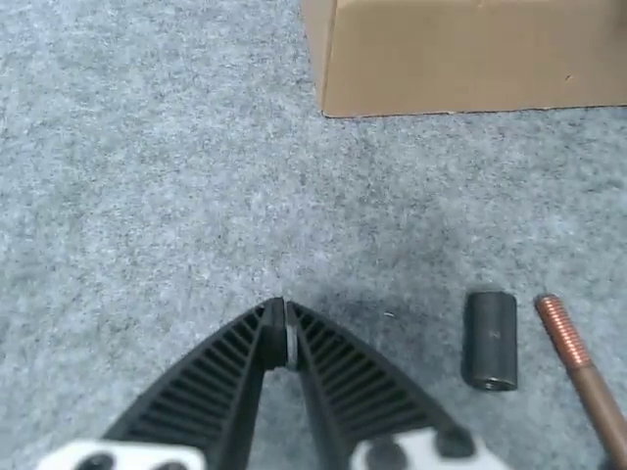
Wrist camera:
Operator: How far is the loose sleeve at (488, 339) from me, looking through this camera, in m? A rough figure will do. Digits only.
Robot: 0.16
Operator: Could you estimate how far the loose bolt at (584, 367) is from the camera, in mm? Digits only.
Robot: 164
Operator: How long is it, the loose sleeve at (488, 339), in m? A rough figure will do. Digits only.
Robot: 0.04
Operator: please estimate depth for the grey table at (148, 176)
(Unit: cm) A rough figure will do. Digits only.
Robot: 20
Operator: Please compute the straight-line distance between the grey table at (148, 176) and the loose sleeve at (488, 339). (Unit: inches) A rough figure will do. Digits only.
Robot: 6
